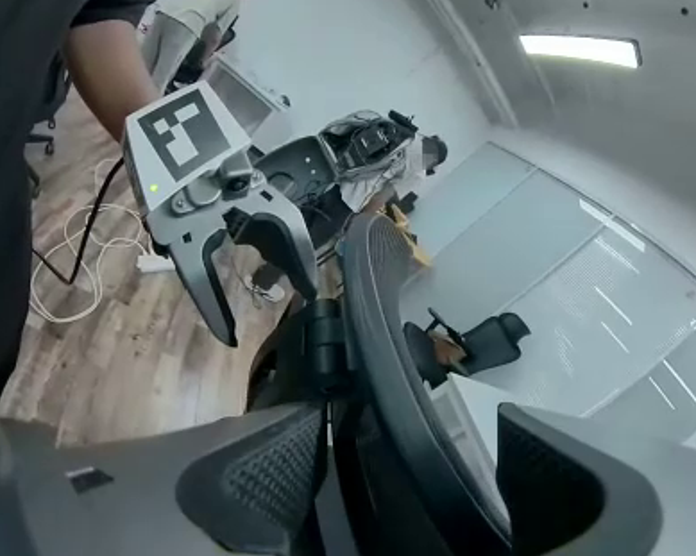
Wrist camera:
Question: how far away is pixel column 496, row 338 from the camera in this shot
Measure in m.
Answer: 1.68

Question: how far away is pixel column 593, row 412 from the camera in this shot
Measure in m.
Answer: 1.14

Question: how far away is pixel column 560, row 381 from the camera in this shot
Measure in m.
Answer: 1.37

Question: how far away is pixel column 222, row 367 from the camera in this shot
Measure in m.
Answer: 1.20

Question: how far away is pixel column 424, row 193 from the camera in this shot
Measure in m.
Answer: 3.31

